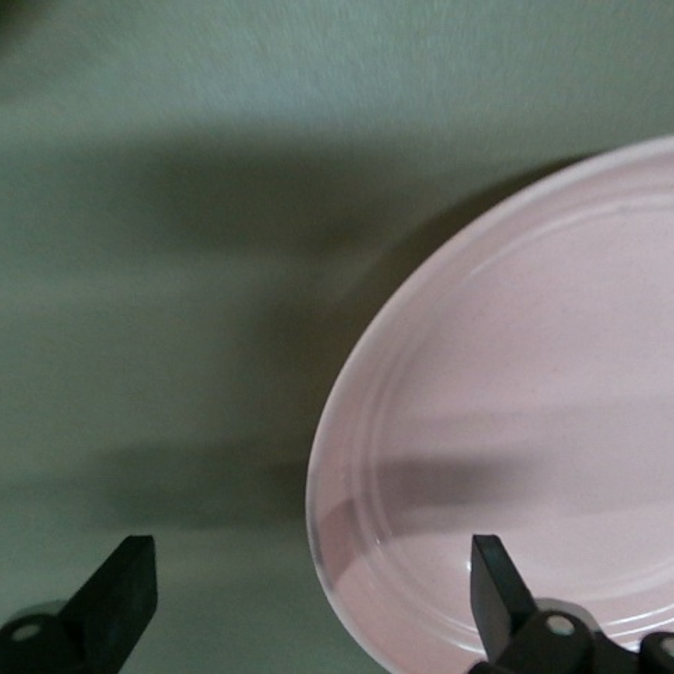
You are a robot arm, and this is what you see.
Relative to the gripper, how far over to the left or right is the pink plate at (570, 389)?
It's 7.7 centimetres right.

